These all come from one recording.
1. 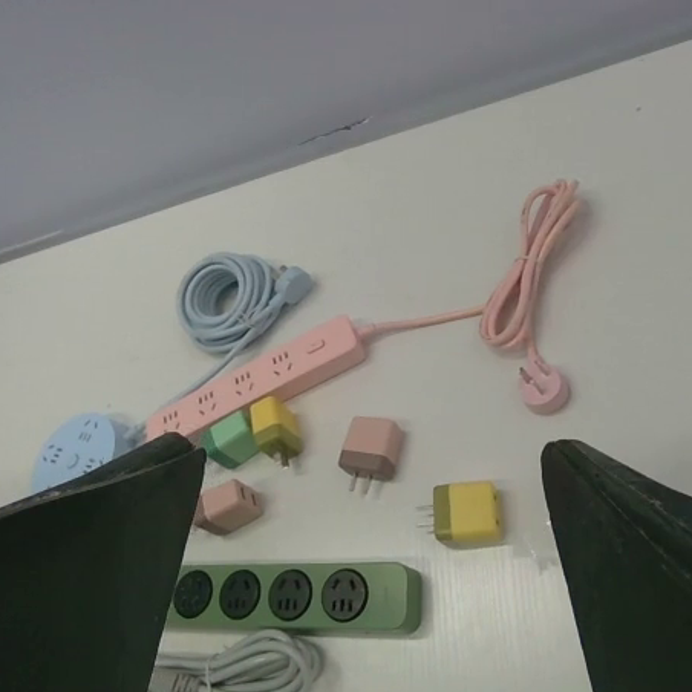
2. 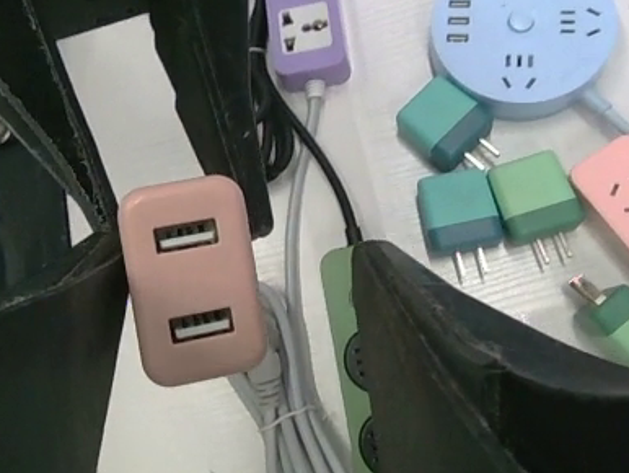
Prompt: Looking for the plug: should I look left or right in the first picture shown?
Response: right

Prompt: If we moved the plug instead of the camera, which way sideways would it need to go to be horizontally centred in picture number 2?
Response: right

